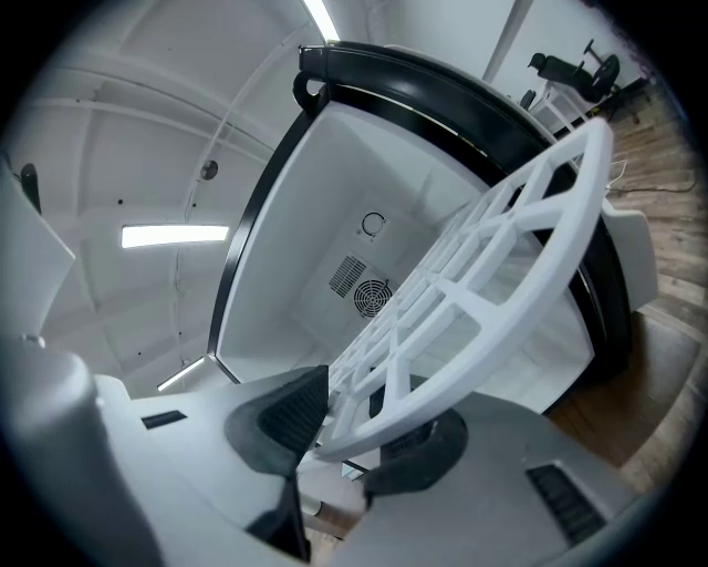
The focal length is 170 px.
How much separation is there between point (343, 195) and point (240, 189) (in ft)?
9.065

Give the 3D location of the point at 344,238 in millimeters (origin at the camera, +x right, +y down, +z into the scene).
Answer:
(-17, -92, 336)

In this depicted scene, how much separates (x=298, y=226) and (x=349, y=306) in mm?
212

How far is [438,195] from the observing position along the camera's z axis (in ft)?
0.486

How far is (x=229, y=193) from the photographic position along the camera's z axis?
75.83 inches

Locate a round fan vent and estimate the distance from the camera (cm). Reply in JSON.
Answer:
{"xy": [371, 296], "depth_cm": 33.7}

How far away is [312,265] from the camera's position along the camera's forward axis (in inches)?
13.10

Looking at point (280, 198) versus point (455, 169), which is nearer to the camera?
point (455, 169)

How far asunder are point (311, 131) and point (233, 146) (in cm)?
242.2

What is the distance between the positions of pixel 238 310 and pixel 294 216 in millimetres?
147

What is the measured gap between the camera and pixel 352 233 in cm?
33.0

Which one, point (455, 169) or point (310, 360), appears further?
point (310, 360)

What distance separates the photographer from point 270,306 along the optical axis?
27.7 cm

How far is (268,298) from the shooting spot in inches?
10.04

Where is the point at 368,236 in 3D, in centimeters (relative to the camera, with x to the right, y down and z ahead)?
(3.2, -9.3, 32.3)

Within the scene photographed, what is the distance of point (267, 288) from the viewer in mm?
233

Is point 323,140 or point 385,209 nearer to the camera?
point 323,140

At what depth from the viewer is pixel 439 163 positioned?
102mm
